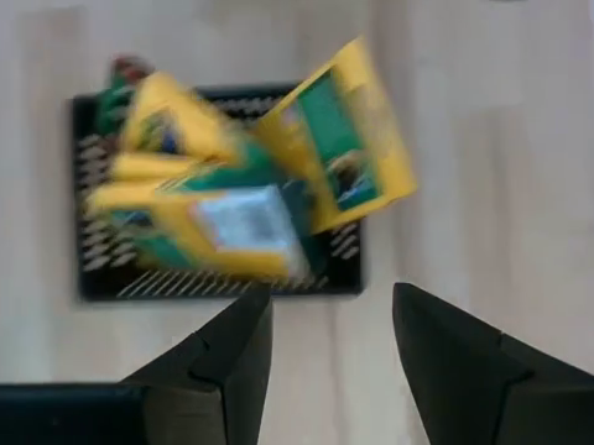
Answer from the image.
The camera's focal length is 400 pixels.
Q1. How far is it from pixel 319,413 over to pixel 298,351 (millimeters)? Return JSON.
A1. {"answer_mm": 43}

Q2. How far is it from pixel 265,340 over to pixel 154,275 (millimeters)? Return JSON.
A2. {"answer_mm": 188}

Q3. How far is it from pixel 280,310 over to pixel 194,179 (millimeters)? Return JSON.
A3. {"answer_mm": 115}

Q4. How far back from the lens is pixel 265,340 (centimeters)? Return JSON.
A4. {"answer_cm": 9.1}

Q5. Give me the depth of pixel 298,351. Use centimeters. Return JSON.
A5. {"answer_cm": 26.3}

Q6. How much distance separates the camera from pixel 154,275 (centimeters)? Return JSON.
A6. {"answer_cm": 25.8}

